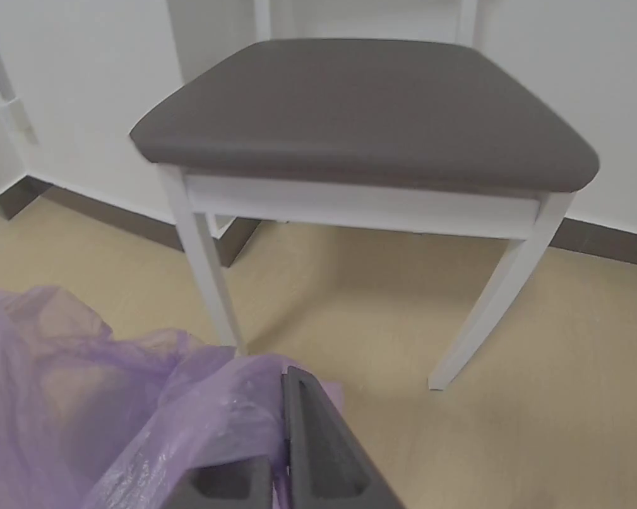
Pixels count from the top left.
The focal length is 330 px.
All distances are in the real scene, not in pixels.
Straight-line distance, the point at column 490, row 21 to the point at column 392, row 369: 62.6 cm.
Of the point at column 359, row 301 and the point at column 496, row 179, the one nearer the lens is the point at column 496, row 179.
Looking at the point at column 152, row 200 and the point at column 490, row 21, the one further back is the point at column 152, row 200.
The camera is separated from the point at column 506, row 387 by 52.0 cm.
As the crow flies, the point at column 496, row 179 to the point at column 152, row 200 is 64.3 cm.
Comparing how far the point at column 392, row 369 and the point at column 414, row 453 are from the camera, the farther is the point at column 392, row 369.
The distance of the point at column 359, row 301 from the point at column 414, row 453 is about 29.0 cm.
